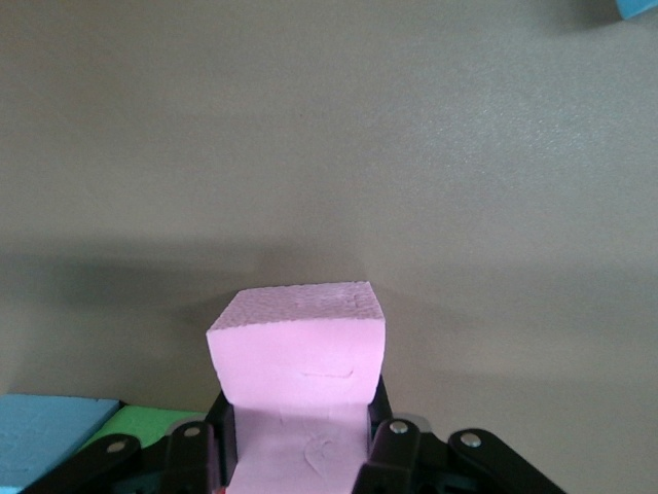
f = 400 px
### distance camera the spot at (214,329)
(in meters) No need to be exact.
0.13 meters.

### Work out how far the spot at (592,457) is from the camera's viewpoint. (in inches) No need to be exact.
8 inches.

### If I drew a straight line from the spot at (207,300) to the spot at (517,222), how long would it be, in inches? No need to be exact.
6 inches.

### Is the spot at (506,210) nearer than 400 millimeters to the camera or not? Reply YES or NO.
YES.

